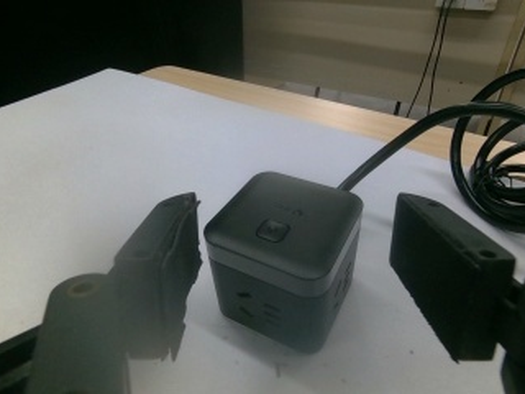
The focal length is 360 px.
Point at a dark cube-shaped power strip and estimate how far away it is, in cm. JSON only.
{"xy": [283, 233], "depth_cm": 15.3}
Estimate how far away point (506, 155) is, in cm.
25.8
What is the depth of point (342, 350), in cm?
16.9
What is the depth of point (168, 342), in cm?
7.6
